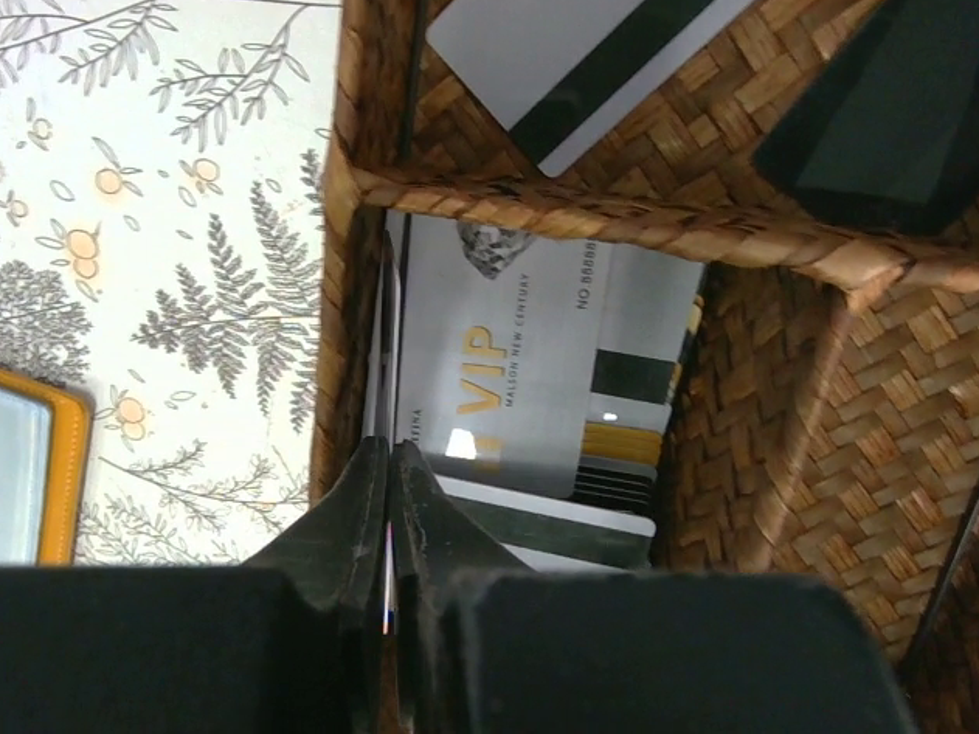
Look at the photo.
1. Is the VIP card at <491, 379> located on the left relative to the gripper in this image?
nope
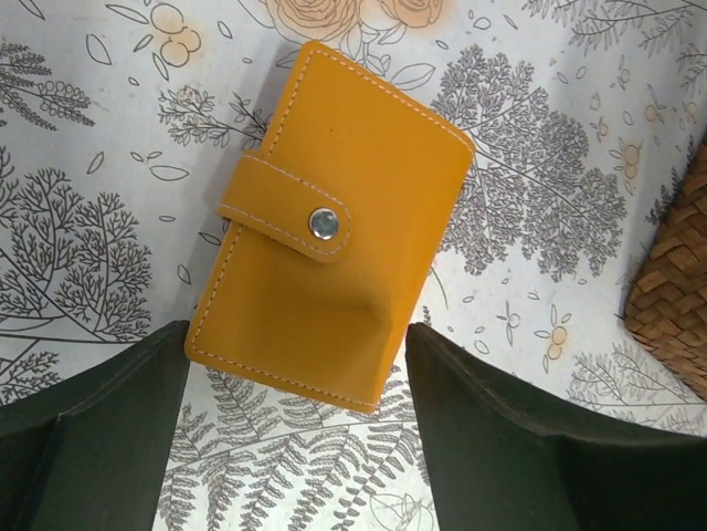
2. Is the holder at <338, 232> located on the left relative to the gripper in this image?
nope
